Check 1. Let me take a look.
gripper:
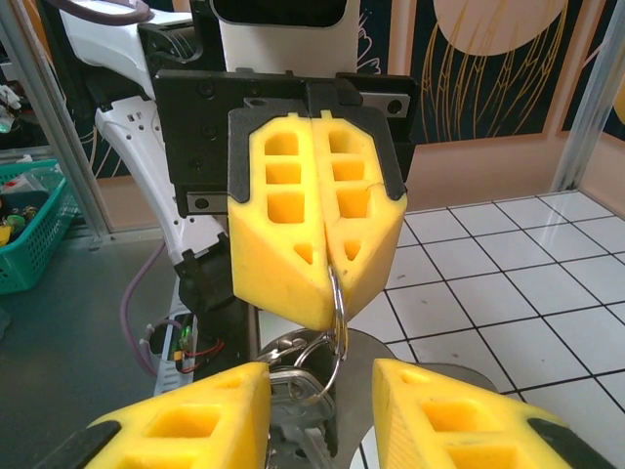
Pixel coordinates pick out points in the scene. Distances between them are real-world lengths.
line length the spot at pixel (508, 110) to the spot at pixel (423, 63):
21.8 cm
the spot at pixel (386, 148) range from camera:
12.1 cm
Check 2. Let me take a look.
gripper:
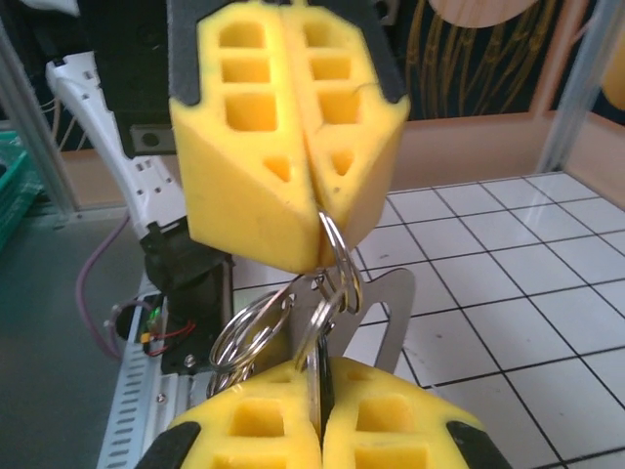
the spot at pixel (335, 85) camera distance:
8.4 cm
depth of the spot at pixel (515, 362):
44.9 cm
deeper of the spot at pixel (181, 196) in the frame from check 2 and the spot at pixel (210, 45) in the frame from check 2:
the spot at pixel (181, 196) in the frame from check 2
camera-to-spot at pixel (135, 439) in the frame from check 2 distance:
38.6 cm
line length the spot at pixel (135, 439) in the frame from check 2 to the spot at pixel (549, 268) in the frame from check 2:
58.9 cm
